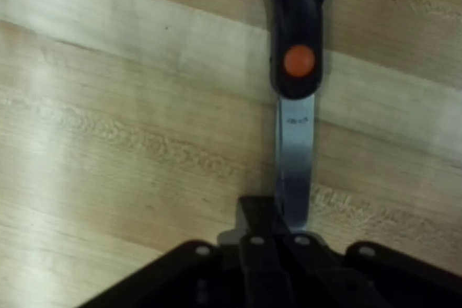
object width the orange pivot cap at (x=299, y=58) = 0.011m
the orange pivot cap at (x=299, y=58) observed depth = 0.142m
